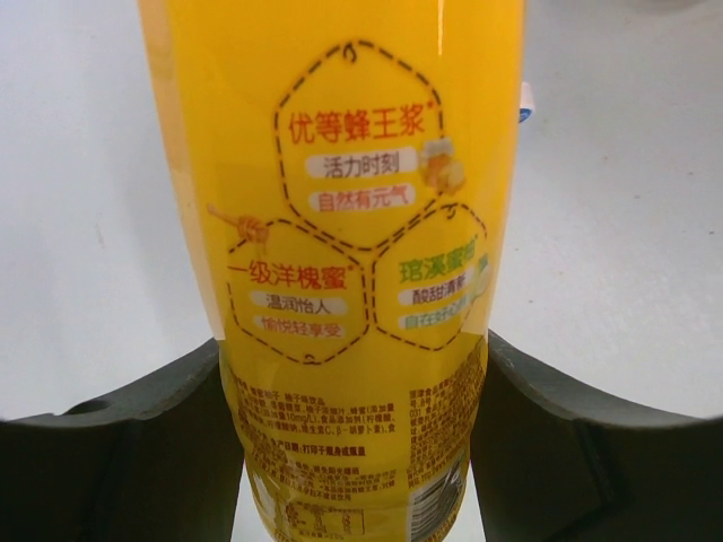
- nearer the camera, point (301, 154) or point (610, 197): Point (301, 154)
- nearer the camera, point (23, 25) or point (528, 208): Point (528, 208)
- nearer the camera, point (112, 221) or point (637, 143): Point (637, 143)
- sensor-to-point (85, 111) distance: 39.3 cm
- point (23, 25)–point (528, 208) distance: 51.4 cm
